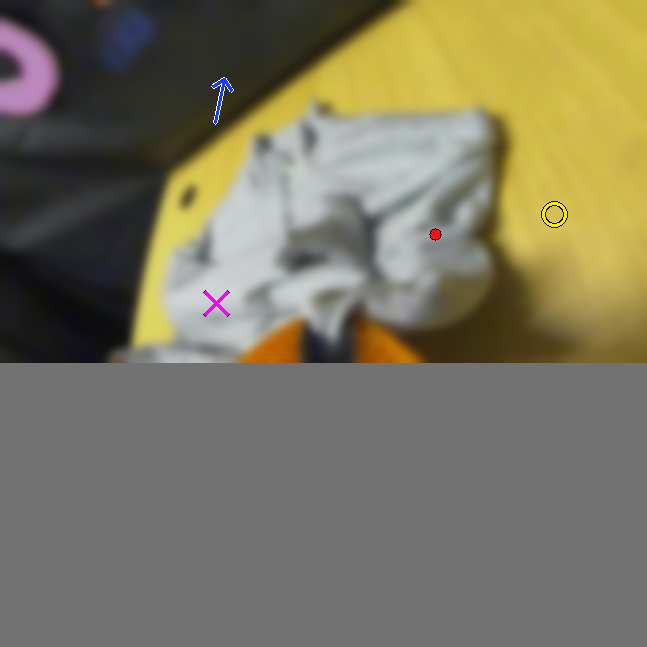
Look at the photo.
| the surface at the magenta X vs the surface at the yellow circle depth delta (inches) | 3.3 |
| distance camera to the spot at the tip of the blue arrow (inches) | 22.7 |
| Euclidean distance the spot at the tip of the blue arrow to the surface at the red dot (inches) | 18.1 |
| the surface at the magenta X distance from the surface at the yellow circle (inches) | 12.1 |
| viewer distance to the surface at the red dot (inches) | 10.4 |
